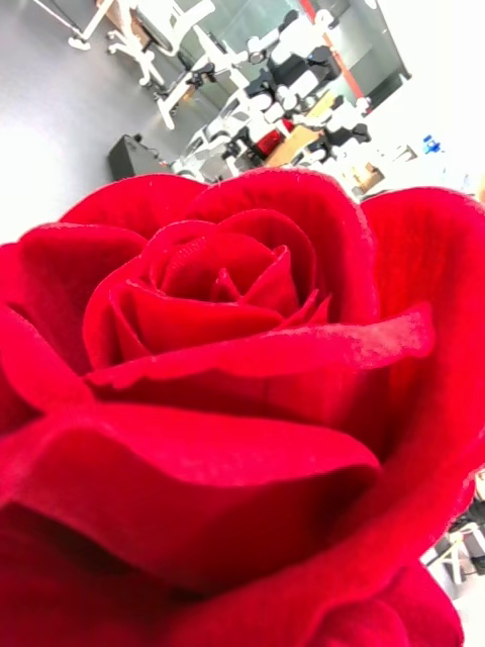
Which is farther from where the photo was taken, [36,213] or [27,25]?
[27,25]

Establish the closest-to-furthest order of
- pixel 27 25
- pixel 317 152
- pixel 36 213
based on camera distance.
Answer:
pixel 36 213 < pixel 27 25 < pixel 317 152

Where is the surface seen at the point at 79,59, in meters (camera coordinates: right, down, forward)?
(-1.311, -2.159, 3.192)

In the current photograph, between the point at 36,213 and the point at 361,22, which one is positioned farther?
the point at 361,22

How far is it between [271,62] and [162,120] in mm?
2003

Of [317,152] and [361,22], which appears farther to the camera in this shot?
[361,22]

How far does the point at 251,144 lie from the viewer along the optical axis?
8.211 ft

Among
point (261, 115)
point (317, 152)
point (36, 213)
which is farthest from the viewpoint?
point (317, 152)

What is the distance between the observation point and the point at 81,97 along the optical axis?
2847mm

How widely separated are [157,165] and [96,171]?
1.507 feet

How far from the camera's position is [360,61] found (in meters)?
6.727

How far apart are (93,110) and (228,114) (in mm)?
1143

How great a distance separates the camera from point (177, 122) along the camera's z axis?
14.090ft

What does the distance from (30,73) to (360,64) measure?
20.136 feet

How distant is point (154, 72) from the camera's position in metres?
4.364

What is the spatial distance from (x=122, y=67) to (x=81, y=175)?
2.357 m

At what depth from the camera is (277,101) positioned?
7.553ft

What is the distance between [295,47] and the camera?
2159 millimetres

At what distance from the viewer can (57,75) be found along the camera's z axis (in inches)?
108.54

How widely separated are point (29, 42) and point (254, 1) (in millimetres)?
4346

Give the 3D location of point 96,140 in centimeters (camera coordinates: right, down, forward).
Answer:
(-98.0, -125.4, 268.2)

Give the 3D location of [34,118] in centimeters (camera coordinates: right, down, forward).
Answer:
(-118.8, -118.7, 226.8)

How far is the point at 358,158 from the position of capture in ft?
12.019
